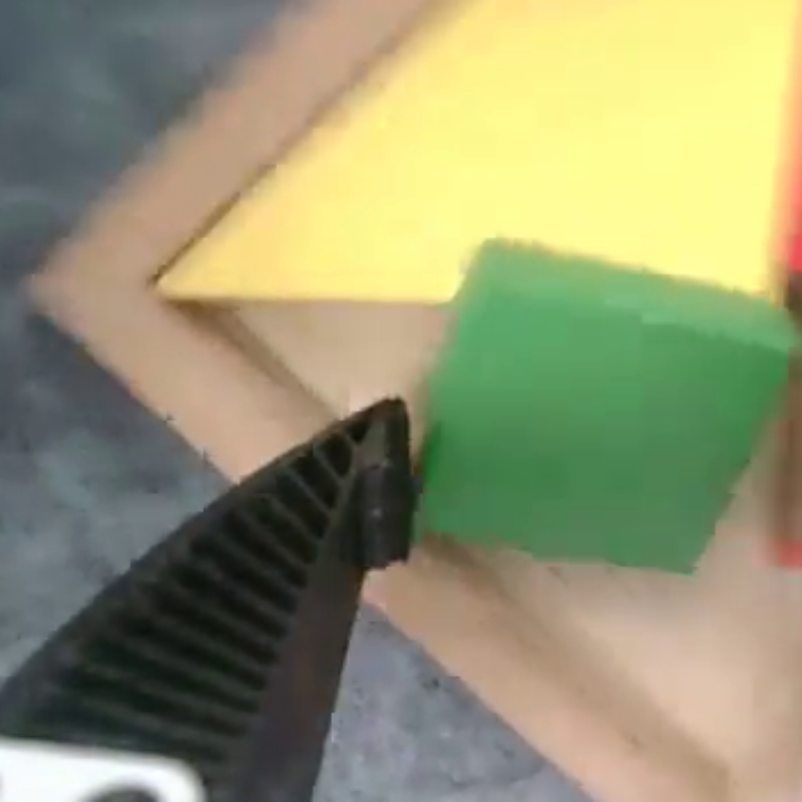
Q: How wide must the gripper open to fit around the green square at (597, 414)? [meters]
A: Around 0.037 m.
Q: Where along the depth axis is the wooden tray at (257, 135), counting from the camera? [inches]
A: Around 4.4 in.
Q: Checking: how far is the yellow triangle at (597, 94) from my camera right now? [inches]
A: Around 4.5 in.
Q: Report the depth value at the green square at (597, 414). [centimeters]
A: Around 11.5 cm.
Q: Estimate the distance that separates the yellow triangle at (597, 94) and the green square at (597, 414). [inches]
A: Around 1.4 in.
